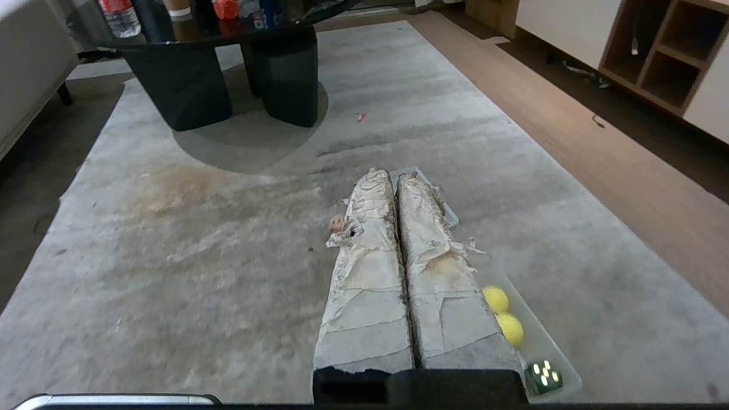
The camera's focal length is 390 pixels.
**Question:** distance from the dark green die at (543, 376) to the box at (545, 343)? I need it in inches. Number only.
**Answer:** 2.6

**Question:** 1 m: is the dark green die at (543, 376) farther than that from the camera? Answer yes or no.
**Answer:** No.

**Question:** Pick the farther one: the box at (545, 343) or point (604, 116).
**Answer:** point (604, 116)

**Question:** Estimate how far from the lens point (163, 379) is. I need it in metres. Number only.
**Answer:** 0.753

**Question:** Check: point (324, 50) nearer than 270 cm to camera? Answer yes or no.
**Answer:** Yes.

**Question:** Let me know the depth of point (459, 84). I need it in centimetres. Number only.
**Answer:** 167.5

